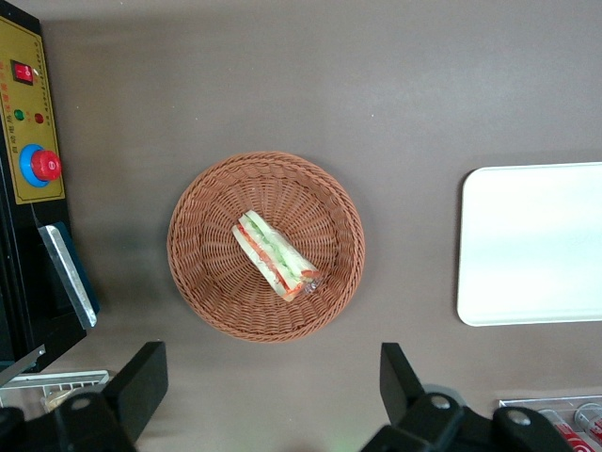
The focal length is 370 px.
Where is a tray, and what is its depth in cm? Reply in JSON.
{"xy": [531, 245], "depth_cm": 59.0}
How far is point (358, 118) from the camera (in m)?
0.551
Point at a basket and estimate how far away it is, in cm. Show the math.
Location: (208, 274)
Endpoints: (166, 247), (364, 247)
Apparent size = 364 − 166 = 198 px
Physical size ≈ 29.2 cm
Depth = focal length × physical size ÷ apparent size = 370 × 29.2 ÷ 198 = 54.6 cm
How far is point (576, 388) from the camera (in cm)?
64.8
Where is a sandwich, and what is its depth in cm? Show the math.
Location: (276, 256)
Endpoints: (259, 270), (288, 242)
Apparent size = √((288 − 259)² + (270 − 242)²) = 40 px
Physical size ≈ 5.6 cm
Depth = focal length × physical size ÷ apparent size = 370 × 5.6 ÷ 40 = 51.8 cm
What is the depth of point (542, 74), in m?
0.537
